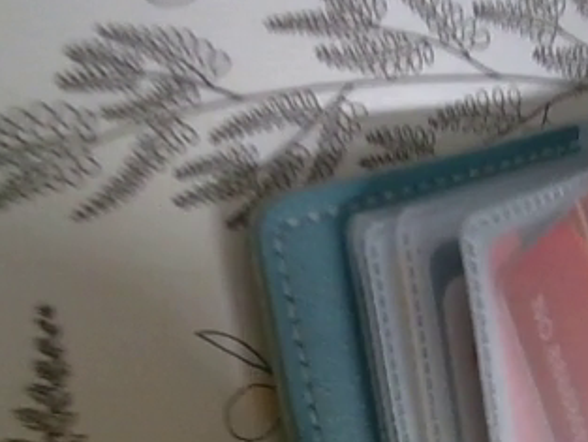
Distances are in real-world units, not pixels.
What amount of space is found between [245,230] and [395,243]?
1.9 centimetres

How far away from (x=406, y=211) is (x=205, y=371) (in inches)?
1.31

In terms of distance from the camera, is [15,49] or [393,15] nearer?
[15,49]

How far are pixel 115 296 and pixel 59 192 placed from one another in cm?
1.4

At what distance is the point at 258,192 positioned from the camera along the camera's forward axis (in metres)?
0.096

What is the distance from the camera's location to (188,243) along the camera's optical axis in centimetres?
9.2

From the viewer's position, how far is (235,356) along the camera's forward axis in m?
0.095

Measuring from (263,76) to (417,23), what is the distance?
0.026 meters

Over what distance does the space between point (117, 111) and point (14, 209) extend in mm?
16

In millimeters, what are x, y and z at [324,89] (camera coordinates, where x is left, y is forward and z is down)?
(-4, 100, -18)

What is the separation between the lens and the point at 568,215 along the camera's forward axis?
94mm

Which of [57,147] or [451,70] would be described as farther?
[451,70]

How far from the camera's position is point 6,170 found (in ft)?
0.271

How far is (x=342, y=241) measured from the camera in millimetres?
96

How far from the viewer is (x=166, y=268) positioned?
9.1 cm

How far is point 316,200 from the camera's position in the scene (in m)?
0.095

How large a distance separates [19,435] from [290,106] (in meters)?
0.052

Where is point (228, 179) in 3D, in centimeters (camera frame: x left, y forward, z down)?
(0.8, 9.4, -0.5)

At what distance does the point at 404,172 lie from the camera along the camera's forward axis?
10.2cm

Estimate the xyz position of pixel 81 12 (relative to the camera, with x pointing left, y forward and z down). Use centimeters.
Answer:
(2.4, 8.6, -2.4)

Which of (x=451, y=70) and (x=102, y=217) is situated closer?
(x=102, y=217)
